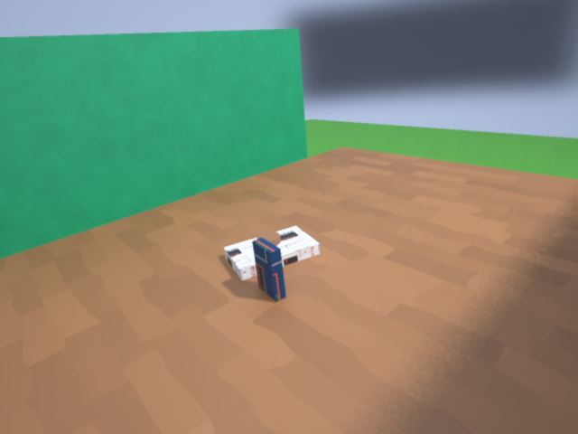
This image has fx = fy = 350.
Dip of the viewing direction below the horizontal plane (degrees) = 24°
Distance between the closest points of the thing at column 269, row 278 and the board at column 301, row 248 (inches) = 1.0 in
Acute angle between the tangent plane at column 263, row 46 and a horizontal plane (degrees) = 90°
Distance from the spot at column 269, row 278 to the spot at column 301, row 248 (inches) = 3.7 in
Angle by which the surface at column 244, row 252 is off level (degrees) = 0°
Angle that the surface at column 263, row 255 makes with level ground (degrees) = 89°
